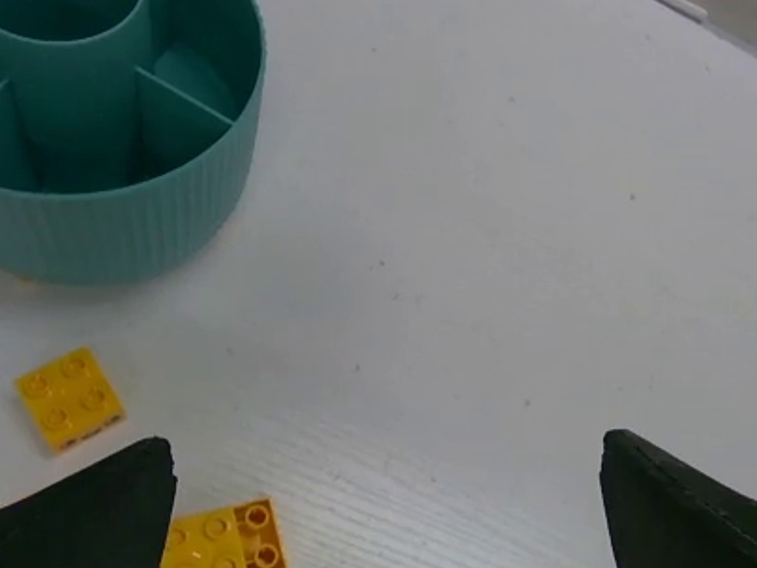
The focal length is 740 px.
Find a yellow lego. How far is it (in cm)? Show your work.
Pixel: (68, 396)
Endpoints: (52, 363), (88, 435)
Apparent size = √((88 − 52)² + (435 − 363)²) = 80 px
Physical size ≈ 3.3 cm
Distance = focal length × physical size / apparent size = 740 × 3.3 / 80 = 30.5 cm
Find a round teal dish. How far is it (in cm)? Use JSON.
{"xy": [53, 62], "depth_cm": 24.5}
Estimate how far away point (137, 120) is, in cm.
29.1
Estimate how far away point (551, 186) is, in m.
0.425
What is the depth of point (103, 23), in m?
0.295
